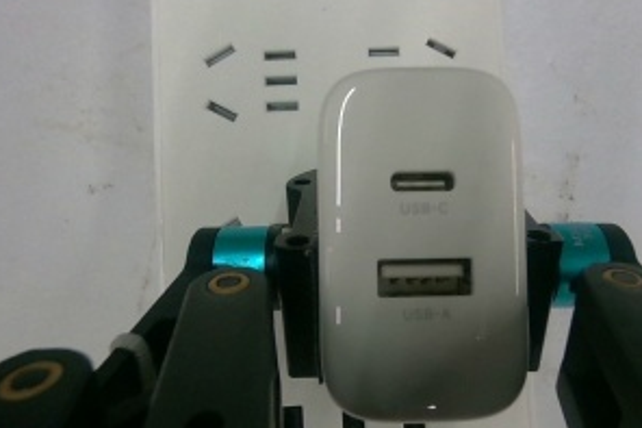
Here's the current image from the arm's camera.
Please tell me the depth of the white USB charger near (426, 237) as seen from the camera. around 76 millimeters
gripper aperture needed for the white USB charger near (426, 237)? around 34 millimeters
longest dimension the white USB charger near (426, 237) around 58 millimeters
